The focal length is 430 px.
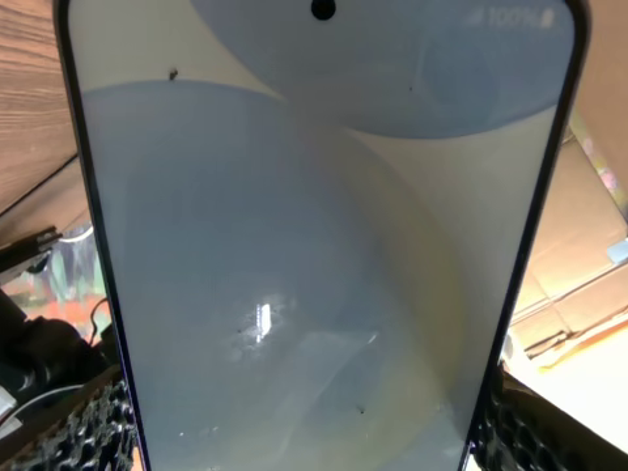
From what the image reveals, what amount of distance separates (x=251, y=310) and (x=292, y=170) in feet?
0.09

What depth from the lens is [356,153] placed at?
2.64 inches

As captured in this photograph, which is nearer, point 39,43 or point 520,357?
point 39,43

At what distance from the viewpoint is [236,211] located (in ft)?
0.23

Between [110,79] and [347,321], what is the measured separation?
0.184 feet

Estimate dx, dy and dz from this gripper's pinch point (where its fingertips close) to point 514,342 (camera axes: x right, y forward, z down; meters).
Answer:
(0.487, 0.928, 0.224)

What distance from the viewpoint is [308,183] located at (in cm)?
6.9

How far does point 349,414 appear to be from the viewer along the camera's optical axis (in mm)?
89

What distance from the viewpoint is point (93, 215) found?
72 millimetres

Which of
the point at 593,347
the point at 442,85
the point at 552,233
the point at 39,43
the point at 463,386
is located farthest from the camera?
the point at 593,347

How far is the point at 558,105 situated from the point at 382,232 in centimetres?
3.3

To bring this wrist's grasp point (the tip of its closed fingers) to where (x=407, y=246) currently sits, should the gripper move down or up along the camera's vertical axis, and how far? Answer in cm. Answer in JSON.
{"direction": "up", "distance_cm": 3.2}

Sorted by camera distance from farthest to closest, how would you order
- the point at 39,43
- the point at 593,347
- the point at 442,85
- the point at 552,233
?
the point at 593,347 → the point at 552,233 → the point at 39,43 → the point at 442,85

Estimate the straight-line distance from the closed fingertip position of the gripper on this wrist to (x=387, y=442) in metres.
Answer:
0.02

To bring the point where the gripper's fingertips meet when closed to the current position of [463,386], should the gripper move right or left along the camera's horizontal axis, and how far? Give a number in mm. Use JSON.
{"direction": "right", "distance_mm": 31}

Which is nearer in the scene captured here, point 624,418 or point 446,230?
point 446,230

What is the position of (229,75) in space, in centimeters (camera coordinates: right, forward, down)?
(-1.2, 6.3, -2.4)

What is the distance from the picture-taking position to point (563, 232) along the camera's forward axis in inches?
36.50

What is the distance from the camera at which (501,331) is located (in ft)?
0.26

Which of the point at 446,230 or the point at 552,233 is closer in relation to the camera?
the point at 446,230

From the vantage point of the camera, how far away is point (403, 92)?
6.4cm

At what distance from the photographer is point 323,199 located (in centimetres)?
7.0

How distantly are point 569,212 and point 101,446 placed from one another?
1.03 meters

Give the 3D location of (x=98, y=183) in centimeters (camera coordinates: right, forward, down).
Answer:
(-3.5, 6.9, -0.8)

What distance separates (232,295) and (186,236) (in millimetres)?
14

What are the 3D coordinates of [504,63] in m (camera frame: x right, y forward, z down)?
(0.028, 0.061, -0.025)
